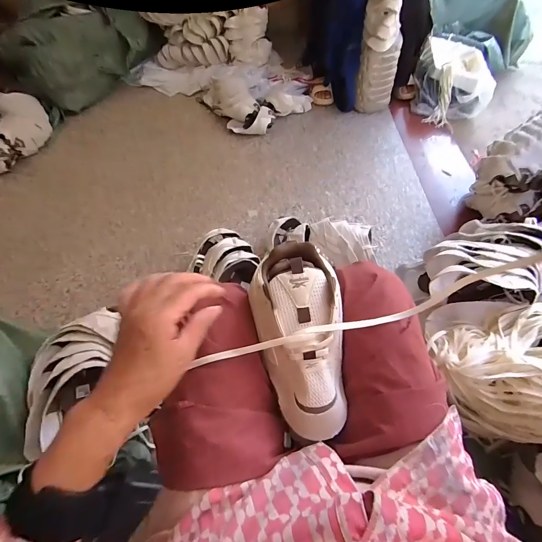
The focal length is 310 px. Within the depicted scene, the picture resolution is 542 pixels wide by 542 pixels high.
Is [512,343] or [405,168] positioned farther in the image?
[405,168]

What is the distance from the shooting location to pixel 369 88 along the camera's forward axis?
122.8 cm

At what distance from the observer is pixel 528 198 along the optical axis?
2.636 feet

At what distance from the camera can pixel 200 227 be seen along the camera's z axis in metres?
1.036

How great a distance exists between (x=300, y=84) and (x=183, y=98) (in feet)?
1.837

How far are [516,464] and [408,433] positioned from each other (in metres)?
0.489

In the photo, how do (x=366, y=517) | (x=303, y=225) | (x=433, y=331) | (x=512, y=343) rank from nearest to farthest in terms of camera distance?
(x=366, y=517) → (x=512, y=343) → (x=433, y=331) → (x=303, y=225)

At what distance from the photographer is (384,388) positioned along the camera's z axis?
1.205 ft

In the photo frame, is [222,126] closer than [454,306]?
No

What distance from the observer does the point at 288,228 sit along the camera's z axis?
3.059 ft

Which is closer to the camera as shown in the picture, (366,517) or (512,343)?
(366,517)

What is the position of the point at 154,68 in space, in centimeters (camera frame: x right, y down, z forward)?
(-59.3, -104.5, 155.8)

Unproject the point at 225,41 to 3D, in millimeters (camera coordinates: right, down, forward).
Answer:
(-225, -1151, 1480)

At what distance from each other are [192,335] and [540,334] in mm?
602

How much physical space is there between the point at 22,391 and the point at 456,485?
847mm

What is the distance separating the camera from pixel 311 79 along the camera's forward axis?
1379 millimetres

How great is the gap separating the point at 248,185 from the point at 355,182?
40.0cm

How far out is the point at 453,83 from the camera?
49.27 inches

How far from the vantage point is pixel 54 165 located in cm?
126.0

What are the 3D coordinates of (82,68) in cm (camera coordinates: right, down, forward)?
(-82.5, -89.9, 136.1)

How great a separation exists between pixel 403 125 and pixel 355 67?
328 mm

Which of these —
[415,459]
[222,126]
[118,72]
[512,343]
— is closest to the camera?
[415,459]

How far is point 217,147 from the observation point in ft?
4.061
